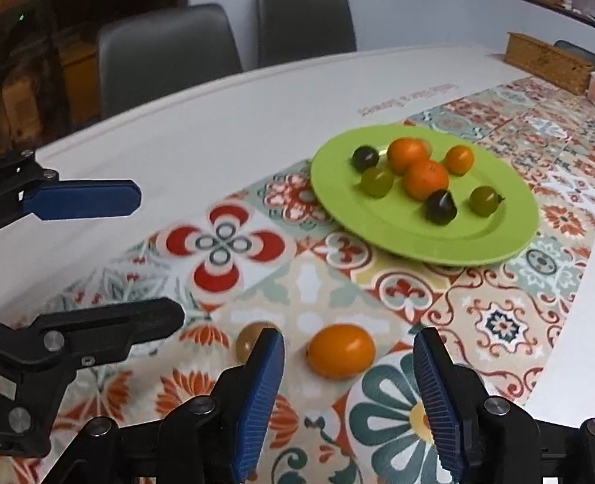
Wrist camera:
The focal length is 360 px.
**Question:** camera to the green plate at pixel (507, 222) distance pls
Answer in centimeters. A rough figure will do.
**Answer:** About 28 cm.

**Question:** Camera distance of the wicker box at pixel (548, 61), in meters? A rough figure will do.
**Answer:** About 0.72 m.

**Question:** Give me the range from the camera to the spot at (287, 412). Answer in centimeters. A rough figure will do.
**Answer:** About 19 cm.

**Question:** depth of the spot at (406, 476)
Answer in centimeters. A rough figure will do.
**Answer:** About 15 cm.

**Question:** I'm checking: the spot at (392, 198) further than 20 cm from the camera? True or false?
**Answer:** True.

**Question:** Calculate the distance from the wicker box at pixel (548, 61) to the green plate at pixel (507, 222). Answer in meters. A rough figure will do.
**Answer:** About 0.81 m.

